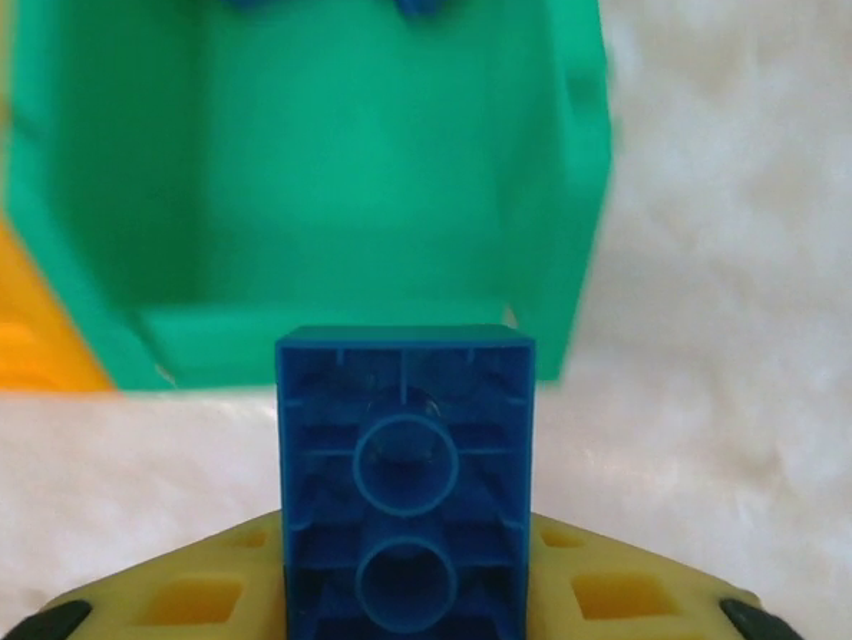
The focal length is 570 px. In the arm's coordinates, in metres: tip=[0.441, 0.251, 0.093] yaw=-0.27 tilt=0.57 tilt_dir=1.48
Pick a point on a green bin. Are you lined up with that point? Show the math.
Green bin: pixel (565, 194)
Spot straight below the gripper: (397, 542)
Error right in the image ≈ 0.032 m
Error up in the image ≈ 0.062 m
Image right, in the arm's axes = (cos(yaw), sin(yaw)) = (cos(-0.27), sin(-0.27)) = (0.964, -0.267)
Image up, in the arm's axes = (-sin(yaw), cos(yaw)) = (0.267, 0.964)
Move = error right × image right + error up × image up = 0.032 × (0.964, -0.267) + 0.062 × (0.267, 0.964) = (0.047, 0.051) m
New position = tip + move = (0.441, 0.251) + (0.047, 0.051) = (0.488, 0.302) m
Length of the move = √(0.047² + 0.051²) = 0.069 m
Lined up (within 0.02 m)? 0.069 ≥ 0.02, so no
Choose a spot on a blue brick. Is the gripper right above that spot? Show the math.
Blue brick: pixel (406, 481)
Spot straight below the gripper: (397, 542)
Error right in the image ≈ 0.004 m
Error up in the image ≈ 0.013 m
Image right, in the arm's axes = (cos(yaw), sin(yaw)) = (cos(-0.27), sin(-0.27)) = (0.964, -0.267)
Image up, in the arm's axes = (-sin(yaw), cos(yaw)) = (0.267, 0.964)
Move = error right × image right + error up × image up = 0.004 × (0.964, -0.267) + 0.013 × (0.267, 0.964) = (0.007, 0.011) m
New position = tip + move = (0.441, 0.251) + (0.007, 0.011) = (0.448, 0.262) m
Length of the move = √(0.007² + 0.011²) = 0.013 m
Lined up (within 0.02 m)? 0.013 < 0.02, so yes
